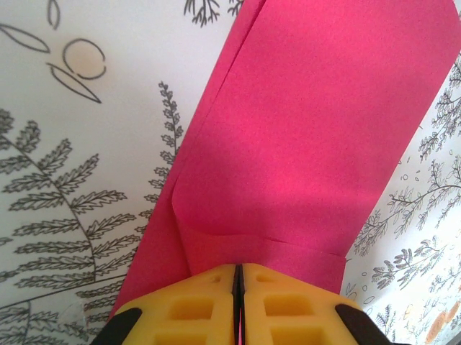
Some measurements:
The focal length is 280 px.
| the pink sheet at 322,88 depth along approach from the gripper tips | 0.02 m. |
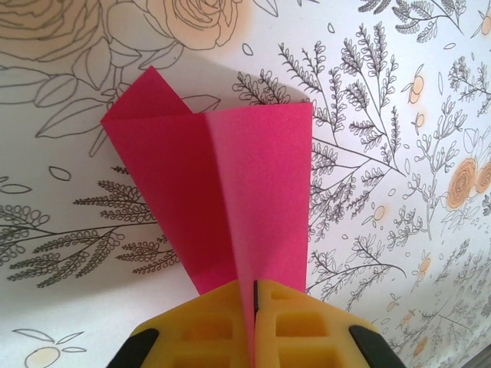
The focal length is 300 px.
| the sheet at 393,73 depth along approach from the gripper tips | 0.08 m. |
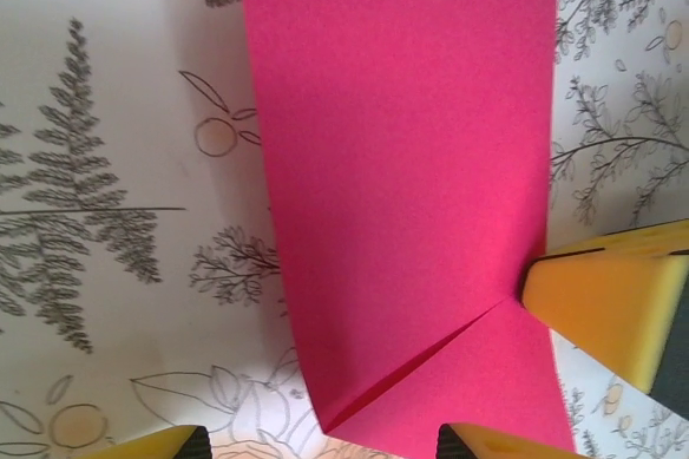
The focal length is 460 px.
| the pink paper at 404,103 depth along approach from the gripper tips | 0.05 m. |
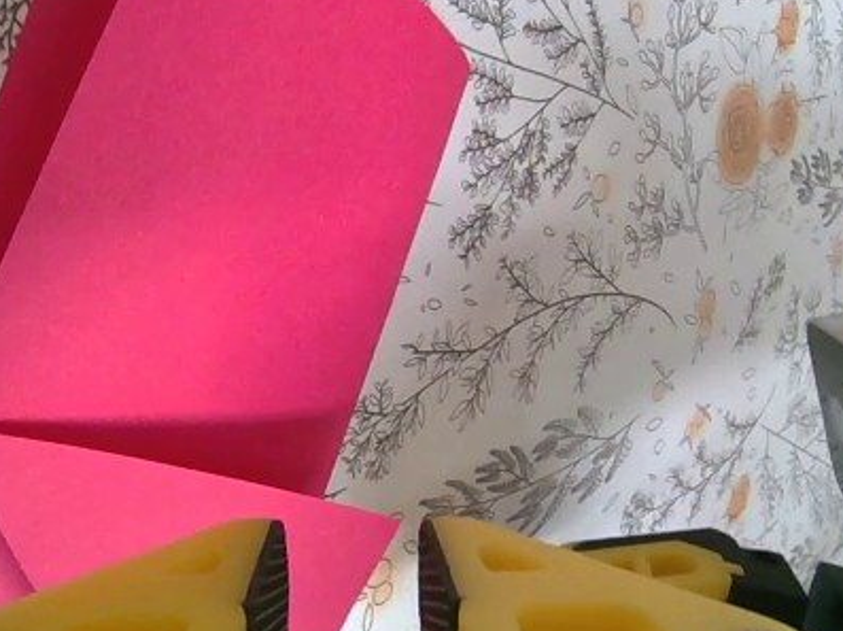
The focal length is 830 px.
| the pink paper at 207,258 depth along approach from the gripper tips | 0.07 m. |
